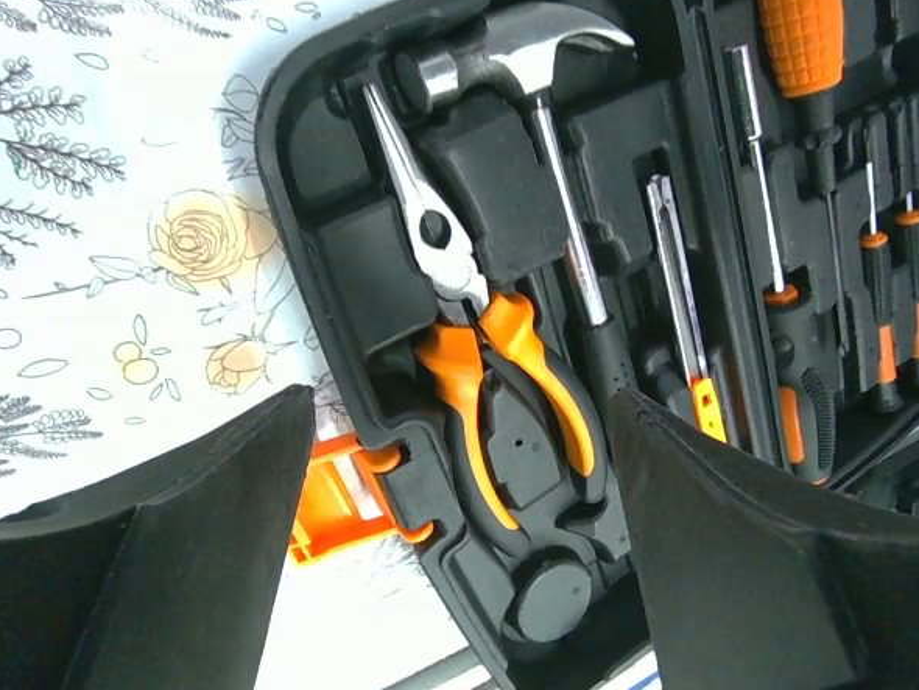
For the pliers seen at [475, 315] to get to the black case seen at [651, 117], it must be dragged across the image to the right.
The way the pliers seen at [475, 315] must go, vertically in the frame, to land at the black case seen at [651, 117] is up.
